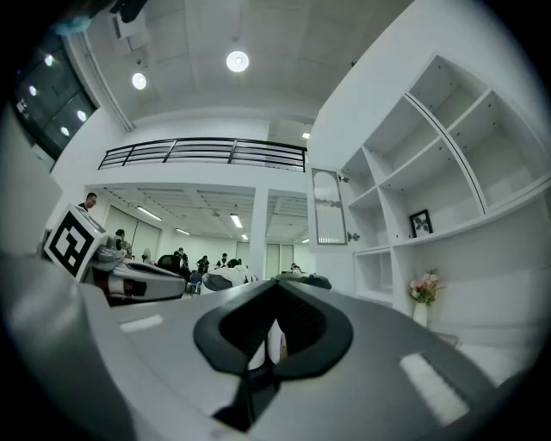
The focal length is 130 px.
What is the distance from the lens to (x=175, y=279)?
15.0 centimetres

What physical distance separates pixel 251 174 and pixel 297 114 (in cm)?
248.9

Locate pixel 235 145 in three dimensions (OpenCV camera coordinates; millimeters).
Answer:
(-875, -1531, 2438)

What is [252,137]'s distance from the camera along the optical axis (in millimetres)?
2942

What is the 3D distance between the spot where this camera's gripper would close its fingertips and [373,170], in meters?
0.801

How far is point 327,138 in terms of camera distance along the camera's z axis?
1.624 metres

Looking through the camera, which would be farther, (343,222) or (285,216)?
(285,216)

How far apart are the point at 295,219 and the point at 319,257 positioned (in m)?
2.209

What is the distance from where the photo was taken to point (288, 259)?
684.6cm

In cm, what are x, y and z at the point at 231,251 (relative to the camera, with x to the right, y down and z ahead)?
(-222.0, 158.4, 594.7)

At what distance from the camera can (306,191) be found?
2.159 meters

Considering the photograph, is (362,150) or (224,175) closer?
(362,150)

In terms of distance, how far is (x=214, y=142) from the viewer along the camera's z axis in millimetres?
2464

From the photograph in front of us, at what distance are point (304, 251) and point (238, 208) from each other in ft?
15.966

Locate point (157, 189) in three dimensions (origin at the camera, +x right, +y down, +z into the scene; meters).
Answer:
(-2.828, -0.671, 2.398)

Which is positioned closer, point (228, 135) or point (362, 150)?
point (362, 150)

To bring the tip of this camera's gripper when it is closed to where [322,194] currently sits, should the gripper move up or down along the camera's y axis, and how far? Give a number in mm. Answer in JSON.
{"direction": "up", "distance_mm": 214}

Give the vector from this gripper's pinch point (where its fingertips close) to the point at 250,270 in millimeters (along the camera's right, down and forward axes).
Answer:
(-357, 641, 1541)

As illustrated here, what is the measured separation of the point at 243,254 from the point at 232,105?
5619 mm

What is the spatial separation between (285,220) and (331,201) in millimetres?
3148

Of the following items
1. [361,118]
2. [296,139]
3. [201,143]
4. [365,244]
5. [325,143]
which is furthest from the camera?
[296,139]

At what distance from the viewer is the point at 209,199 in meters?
2.915

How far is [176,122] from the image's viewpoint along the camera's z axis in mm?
2743

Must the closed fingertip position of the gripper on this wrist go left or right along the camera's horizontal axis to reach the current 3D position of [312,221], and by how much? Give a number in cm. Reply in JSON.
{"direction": "right", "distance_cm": 22.1}

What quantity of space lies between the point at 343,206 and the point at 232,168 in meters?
1.907

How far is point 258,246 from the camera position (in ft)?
5.779

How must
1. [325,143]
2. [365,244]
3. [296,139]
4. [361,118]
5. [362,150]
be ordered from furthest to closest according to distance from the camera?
[296,139] > [325,143] > [361,118] > [365,244] > [362,150]
